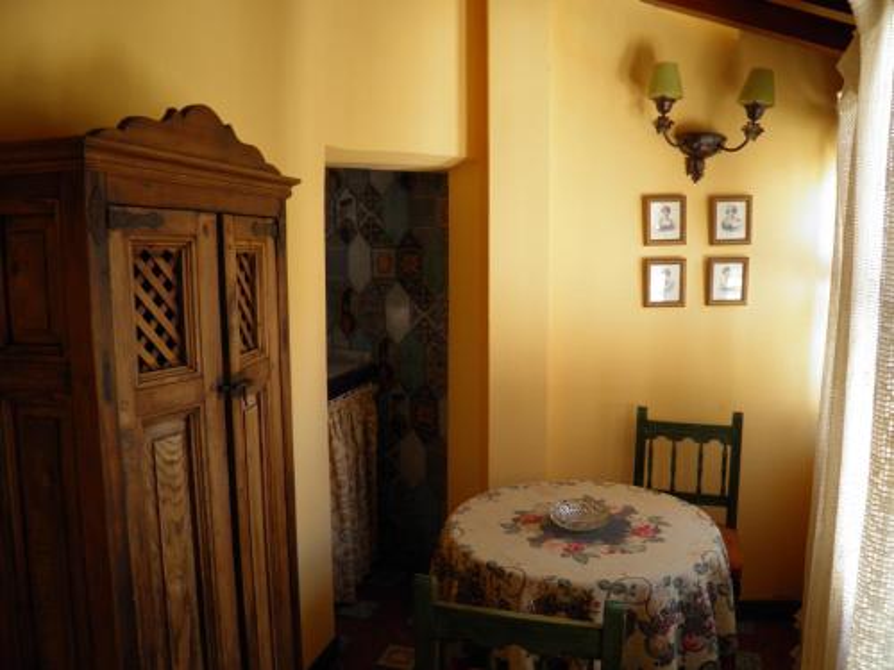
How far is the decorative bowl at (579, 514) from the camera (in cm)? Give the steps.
Opposite edges: (549, 519), (609, 509)
True span ≈ 18.5 cm
Apparent span = √((609 − 549)² + (519 − 509)²) = 61 px
Focal length ≈ 690 px
Distance = focal length × true span / apparent span = 690 × 18.5 / 61 = 209.3 cm
